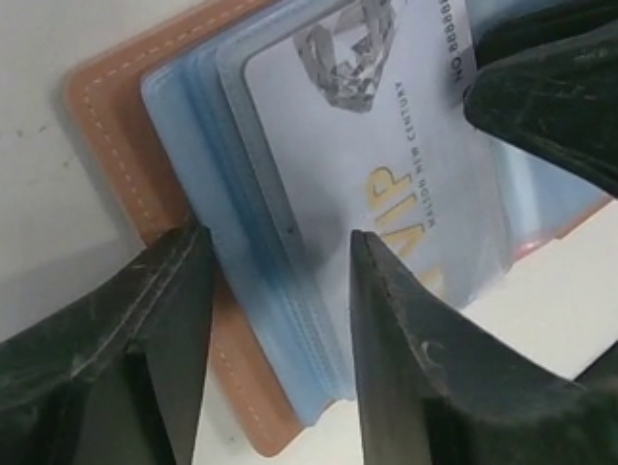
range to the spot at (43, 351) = 8 cm
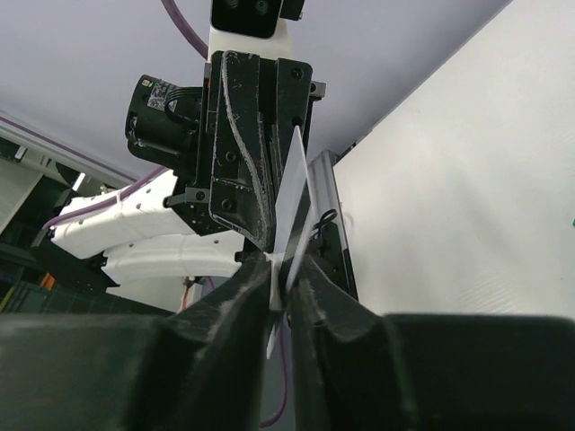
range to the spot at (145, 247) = 45 cm
